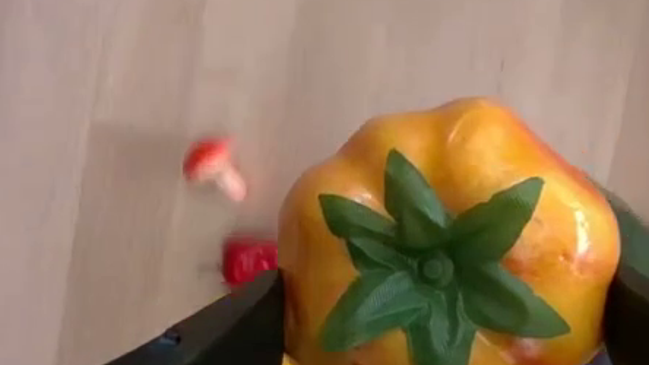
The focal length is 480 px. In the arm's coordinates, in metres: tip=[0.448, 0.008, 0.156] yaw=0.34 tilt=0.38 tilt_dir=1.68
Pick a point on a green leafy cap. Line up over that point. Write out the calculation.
Green leafy cap: at (446, 269)
Spot straight below the gripper: (443, 298)
Gap right in the image ≈ -0.002 m
Gap up in the image ≈ 0.008 m
Image right, in the arm's axes = (cos(yaw), sin(yaw)) = (cos(0.34), sin(0.34)) = (0.943, 0.333)
Image up, in the arm's axes = (-sin(yaw), cos(yaw)) = (-0.333, 0.943)
Move = gap right × image right + gap up × image up = -0.002 × (0.943, 0.333) + 0.008 × (-0.333, 0.943) = (-0.005, 0.007) m
Target = tip + move = (0.448, 0.008) + (-0.005, 0.007) = (0.443, 0.015) m
Distance to move = √((-0.005)² + 0.007²) = 0.009 m
Lined up already (within 0.02 m)? 0.009 < 0.02, so yes
